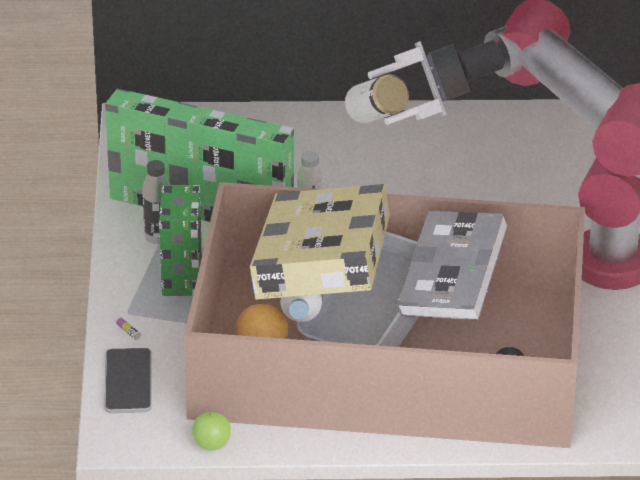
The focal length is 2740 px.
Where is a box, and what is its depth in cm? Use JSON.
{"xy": [191, 148], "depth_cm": 461.4}
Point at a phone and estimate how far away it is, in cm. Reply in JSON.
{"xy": [128, 380], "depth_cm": 434.7}
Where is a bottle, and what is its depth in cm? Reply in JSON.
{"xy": [153, 199], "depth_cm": 458.7}
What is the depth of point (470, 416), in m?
4.219
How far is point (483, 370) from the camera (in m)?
4.161
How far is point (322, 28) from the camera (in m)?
4.895
